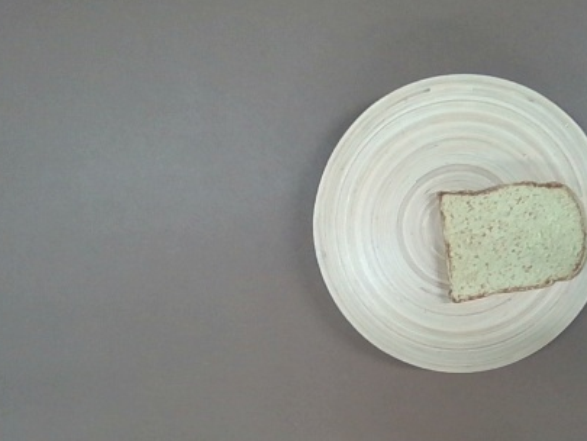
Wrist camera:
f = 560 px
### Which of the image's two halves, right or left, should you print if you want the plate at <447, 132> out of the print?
Left.

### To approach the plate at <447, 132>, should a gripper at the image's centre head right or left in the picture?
Right.

